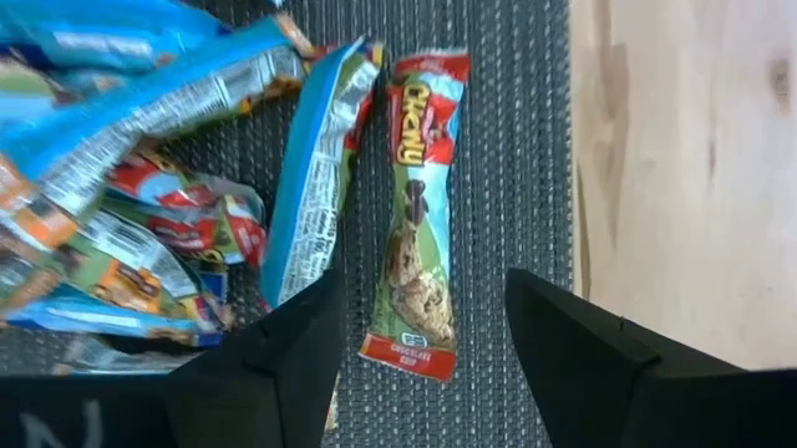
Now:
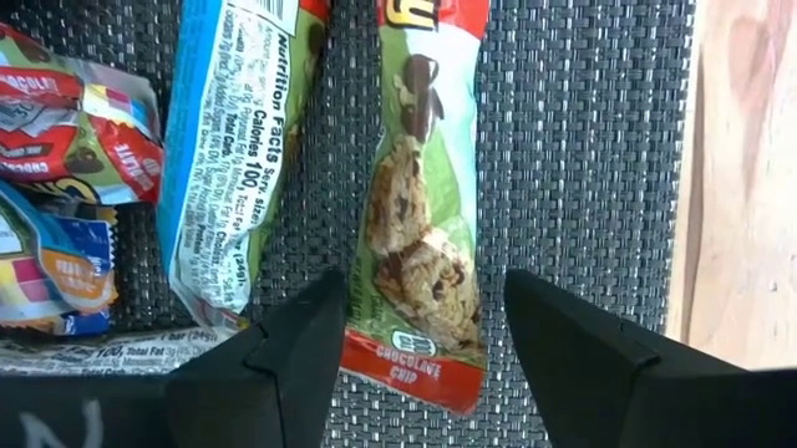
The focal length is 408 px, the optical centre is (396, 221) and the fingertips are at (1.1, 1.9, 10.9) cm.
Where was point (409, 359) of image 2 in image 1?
[411, 351]
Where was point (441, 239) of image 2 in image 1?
[428, 277]
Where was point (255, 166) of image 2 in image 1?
[321, 239]
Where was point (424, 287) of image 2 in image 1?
[419, 305]
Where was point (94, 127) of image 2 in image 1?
[227, 219]
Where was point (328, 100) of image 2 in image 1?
[358, 194]
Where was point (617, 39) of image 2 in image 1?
[529, 155]
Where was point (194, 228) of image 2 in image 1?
[288, 276]
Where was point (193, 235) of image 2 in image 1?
[288, 281]
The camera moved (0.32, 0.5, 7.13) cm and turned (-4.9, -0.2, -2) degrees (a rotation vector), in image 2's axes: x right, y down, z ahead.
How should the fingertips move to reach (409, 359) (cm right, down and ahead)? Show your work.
Same point in image 1: (411, 351)
Lens distortion: small
With the camera's turn undone = (411, 351) rotated by (4.9, 0.2, 2) degrees = (408, 314)
Disparity in y = 314 - 359 = -45 px
Pixels from centre = 314 - 221 = 93 px
Depth = (focal length * move down - pixels from centre * move ahead) / disparity = (408 * 0.5 - 93 * 7.13) / (-45) = (204 - 663.09) / (-45) = -459.09 / (-45) = 10.2 cm
Right of the camera = (x - centre x) * depth / focal length = (409 - 396) * 10.2 / 408 = 0.3 cm
Down from the camera = (y - centre y) * depth / focal length = (359 - 221) * 10.2 / 408 = 3.4 cm
From the fingertips = (right, down, depth) - fingertips = (0.3, 3.4, 10.2) - (1.1, 1.9, 10.9) = (-0.8, 1.5, -0.7) cm
Would closing now pinch that exact spot? maybe
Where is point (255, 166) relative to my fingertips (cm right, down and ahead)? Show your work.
Same point in image 1: (321, 239)
Lens distortion: small
With the camera's turn undone = (321, 239) rotated by (4.9, 0.2, 2) degrees = (322, 201)
Disparity in x = 322 - 255 = 67 px
Pixels from centre = 322 - 396 = -74 px
Depth = (focal length * move right - pixels from centre * move ahead) / disparity = (408 * 0.32 - (-74) * 7.13) / 67 = (130.56 - (-527.62)) / 67 = 658.18 / 67 = 9.8 cm
Right of the camera = (x - centre x) * depth / focal length = (255 - 396) * 9.8 / 408 = -3.4 cm
Down from the camera = (y - centre y) * depth / focal length = (166 - 221) * 9.8 / 408 = -1.3 cm
From the fingertips = (right, down, depth) - fingertips = (-3.4, -1.3, 9.8) - (1.1, 1.9, 10.9) = (-4.5, -3.2, -1.1) cm
Would closing now pinch that exact spot? no
